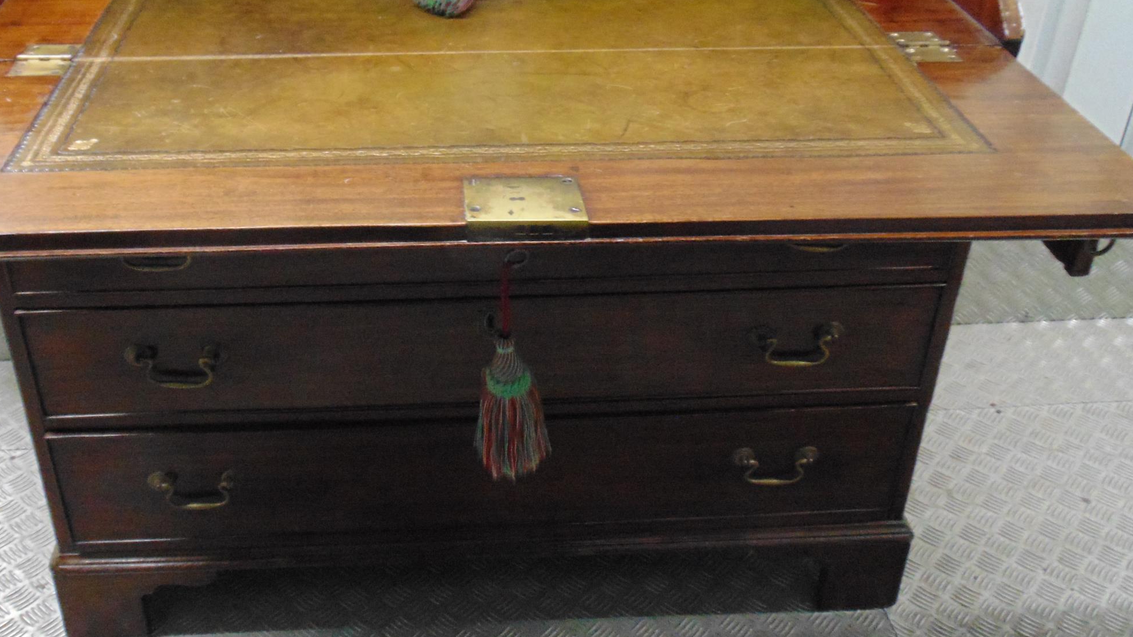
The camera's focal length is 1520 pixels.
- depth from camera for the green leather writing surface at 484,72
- 122.8 cm.
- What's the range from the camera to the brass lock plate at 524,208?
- 104.2 cm.
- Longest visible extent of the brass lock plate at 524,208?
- 8.5 cm.
